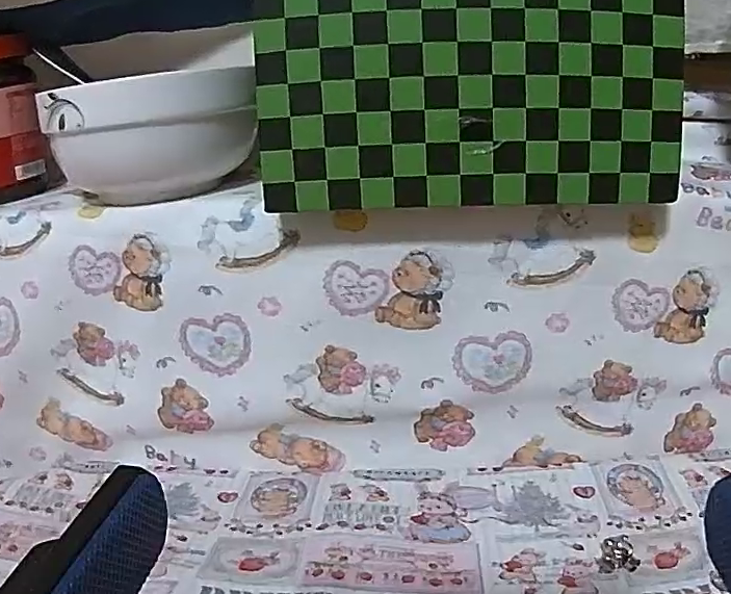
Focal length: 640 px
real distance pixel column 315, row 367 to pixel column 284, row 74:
13 cm
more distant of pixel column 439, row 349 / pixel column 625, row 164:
pixel column 439, row 349
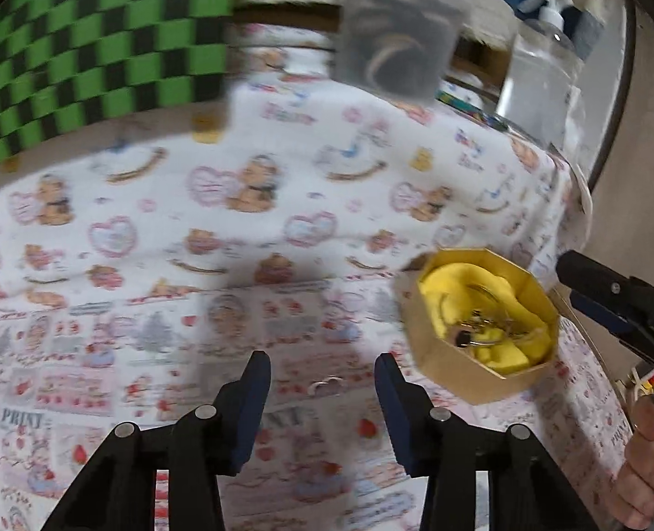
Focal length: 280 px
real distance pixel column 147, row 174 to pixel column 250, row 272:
10 cm
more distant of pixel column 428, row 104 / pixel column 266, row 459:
pixel column 428, row 104
